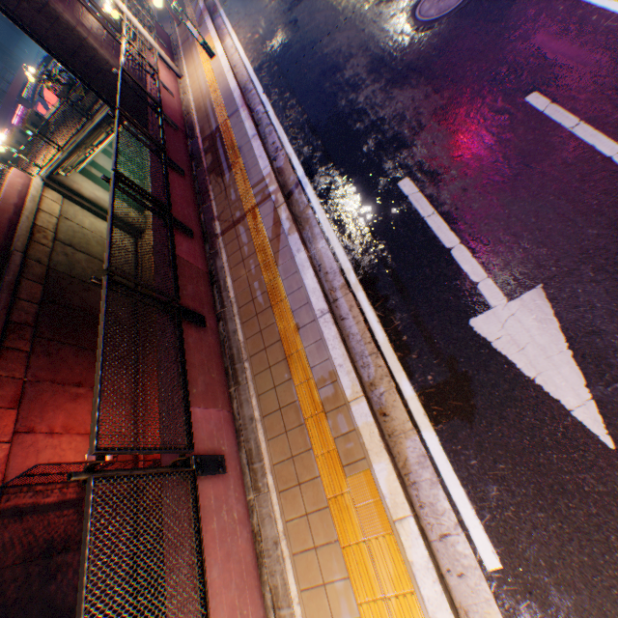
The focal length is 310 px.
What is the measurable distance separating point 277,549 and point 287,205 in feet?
18.7

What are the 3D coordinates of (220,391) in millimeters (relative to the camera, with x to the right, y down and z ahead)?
(-1422, 1329, 4973)

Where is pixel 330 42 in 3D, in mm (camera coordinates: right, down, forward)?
(561, -6889, 7973)

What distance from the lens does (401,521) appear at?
11.1 ft

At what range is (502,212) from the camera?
425cm

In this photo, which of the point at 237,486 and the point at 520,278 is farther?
the point at 237,486

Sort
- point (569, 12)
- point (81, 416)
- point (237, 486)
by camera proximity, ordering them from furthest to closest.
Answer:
point (81, 416) > point (569, 12) > point (237, 486)

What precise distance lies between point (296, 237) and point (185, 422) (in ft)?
11.8

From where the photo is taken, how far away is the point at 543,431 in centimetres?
323

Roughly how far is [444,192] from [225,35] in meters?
12.3

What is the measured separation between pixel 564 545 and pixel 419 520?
4.23 feet

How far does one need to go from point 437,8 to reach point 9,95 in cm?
5017

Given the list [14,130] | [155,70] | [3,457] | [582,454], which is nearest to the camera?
[582,454]

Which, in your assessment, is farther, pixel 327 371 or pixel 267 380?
pixel 267 380

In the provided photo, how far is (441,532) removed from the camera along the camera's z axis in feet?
10.9

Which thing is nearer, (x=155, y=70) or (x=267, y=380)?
(x=267, y=380)

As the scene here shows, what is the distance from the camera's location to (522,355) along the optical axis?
11.6 ft

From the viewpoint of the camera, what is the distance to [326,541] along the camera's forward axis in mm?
3674

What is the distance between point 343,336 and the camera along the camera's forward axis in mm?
4734

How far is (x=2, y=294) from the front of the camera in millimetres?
12633

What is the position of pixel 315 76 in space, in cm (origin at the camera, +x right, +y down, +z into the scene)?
(16, -582, 775)

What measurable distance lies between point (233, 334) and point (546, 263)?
4.77 meters

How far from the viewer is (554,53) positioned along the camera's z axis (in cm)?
471
